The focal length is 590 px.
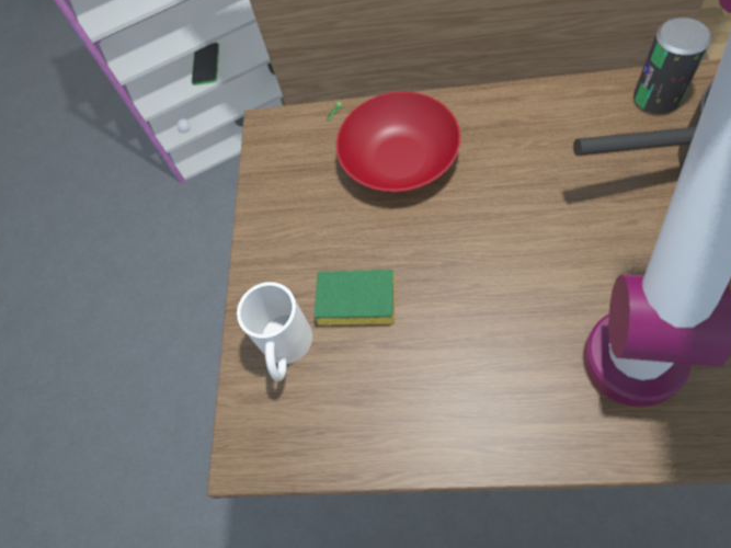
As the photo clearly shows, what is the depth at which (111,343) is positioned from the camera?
172.6 cm

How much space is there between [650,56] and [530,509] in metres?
1.029

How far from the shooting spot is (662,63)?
2.593 feet

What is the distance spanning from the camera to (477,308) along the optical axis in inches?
30.40

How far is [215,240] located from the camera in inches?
72.44

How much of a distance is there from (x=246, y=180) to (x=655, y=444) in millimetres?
655

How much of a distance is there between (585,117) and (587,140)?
0.625 ft

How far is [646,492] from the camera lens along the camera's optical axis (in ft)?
4.544

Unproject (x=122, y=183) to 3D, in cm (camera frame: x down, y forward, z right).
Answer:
(-30.7, 199.0, -82.5)

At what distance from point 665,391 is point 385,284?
34.4 centimetres

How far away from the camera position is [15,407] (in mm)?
1674

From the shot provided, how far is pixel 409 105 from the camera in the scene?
2.945 feet

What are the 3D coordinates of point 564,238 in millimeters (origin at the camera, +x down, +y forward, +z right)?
(-48, 801, 267)

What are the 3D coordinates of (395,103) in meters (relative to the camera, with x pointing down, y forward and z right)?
(-0.260, 0.899, 0.045)

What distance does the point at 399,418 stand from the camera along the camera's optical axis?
722 millimetres

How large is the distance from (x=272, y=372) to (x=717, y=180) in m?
0.482

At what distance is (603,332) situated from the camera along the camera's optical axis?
0.702 m
